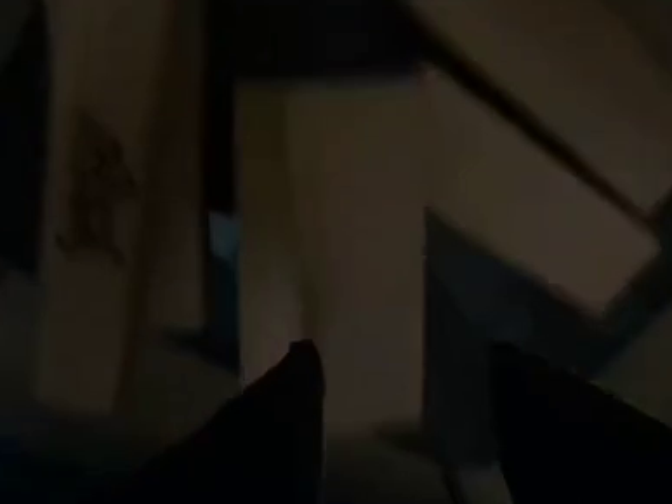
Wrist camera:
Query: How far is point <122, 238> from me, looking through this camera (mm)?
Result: 89mm
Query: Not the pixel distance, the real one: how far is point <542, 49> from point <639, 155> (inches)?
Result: 1.4in
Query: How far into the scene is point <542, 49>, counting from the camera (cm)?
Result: 10.9cm
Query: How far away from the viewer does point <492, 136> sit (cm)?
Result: 11.6cm
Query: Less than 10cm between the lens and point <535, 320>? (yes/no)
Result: no
